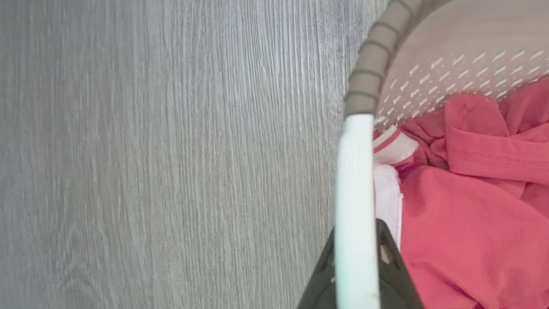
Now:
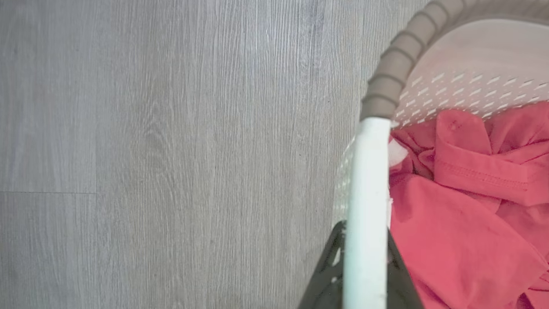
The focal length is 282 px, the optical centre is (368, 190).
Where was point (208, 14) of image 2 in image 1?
[152, 49]
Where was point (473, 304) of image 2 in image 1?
moved
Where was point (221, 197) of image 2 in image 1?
out of view
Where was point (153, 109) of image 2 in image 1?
[72, 240]
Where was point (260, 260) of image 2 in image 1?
out of view
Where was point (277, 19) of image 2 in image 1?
[278, 37]
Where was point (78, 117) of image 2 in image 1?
out of view
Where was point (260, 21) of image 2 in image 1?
[247, 46]
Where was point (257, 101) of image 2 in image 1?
[256, 194]
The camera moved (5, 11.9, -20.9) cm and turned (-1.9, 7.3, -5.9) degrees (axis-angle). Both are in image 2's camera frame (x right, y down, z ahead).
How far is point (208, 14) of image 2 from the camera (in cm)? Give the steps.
In image 1: (152, 49)
Lens distortion: small
Without the rotation = (152, 49) rotated by (1.9, -7.3, 5.9) degrees = (102, -7)
Disparity in x = 102 - 208 = -106 px
Pixels from centre = 102 - 368 = -266 px
Depth = (focal length × move right - pixels from centre × move ahead) / disparity = (282 × 5 - (-266) × (-20.9)) / (-106) = (1410 - 5559.4) / (-106) = -4149.4 / (-106) = 39.1 cm
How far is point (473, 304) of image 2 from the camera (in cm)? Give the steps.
In image 1: it moved, so can't triangulate
Depth by eye ≈ 18.4 cm
